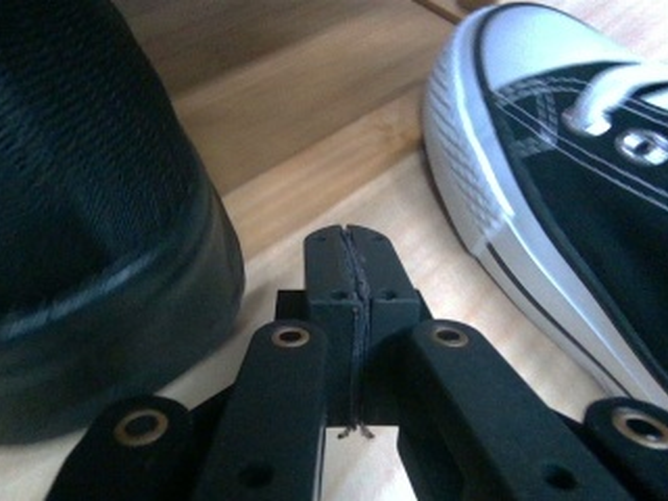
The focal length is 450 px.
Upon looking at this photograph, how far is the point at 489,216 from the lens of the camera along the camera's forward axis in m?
0.138

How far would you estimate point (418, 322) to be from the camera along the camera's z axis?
0.074 m

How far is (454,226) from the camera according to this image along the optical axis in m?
0.160

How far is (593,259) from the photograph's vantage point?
0.390ft

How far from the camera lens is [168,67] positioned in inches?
7.36

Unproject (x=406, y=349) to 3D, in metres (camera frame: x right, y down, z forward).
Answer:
(0.011, 0.016, 0.072)

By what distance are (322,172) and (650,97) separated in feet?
0.311

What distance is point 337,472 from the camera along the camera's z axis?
112 millimetres

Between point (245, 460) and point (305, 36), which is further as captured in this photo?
point (305, 36)

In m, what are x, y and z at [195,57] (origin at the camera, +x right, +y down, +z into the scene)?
(-0.061, -0.085, 0.193)

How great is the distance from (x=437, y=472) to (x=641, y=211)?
88 millimetres

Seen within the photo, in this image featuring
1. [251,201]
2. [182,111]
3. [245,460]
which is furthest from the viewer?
[182,111]

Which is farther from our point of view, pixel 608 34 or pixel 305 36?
pixel 608 34

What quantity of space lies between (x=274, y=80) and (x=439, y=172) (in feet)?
0.270

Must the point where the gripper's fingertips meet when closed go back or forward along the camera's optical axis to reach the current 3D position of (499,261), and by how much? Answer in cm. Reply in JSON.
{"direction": "forward", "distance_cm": 2.8}

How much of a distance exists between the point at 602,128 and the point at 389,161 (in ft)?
0.221

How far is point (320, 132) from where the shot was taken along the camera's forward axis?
175mm

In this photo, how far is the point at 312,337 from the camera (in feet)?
0.225

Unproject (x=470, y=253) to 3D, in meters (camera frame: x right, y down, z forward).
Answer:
(0.045, 0.001, 0.155)

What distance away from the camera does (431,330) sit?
0.070 metres

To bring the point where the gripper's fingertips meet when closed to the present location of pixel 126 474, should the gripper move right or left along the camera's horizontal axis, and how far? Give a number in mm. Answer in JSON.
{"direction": "left", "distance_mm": 24}

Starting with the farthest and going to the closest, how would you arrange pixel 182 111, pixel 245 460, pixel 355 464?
pixel 182 111 → pixel 355 464 → pixel 245 460

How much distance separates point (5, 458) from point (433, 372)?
0.108m

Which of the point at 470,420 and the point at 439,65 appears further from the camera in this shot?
the point at 439,65

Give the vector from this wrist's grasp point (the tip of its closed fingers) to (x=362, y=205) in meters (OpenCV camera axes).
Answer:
(0.008, -0.022, 0.047)

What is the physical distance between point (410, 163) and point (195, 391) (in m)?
0.111

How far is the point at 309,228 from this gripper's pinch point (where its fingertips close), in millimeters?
43
